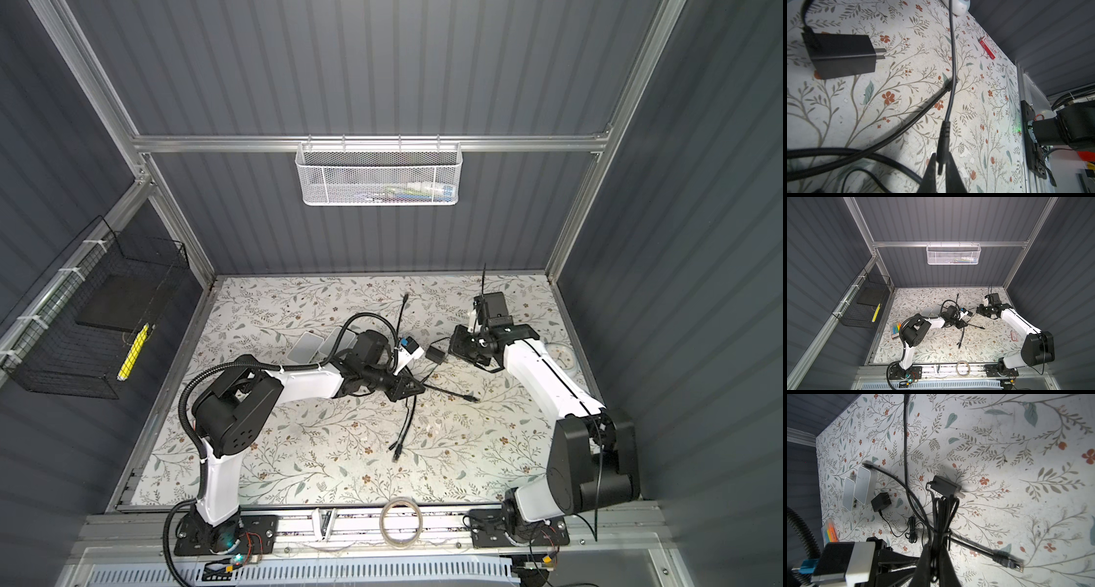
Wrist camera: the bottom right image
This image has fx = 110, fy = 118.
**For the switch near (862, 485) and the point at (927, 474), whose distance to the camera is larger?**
The more distant is the switch near (862, 485).

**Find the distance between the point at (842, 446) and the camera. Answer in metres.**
The point at (842, 446) sits about 0.43 m away.

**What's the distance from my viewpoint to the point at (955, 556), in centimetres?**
Estimated at 22 cm.

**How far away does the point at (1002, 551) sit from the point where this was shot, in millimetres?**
Looks like 185 mm.

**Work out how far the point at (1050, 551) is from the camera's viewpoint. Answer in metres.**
The point at (1050, 551) sits about 0.16 m away.

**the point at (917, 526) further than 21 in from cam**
no

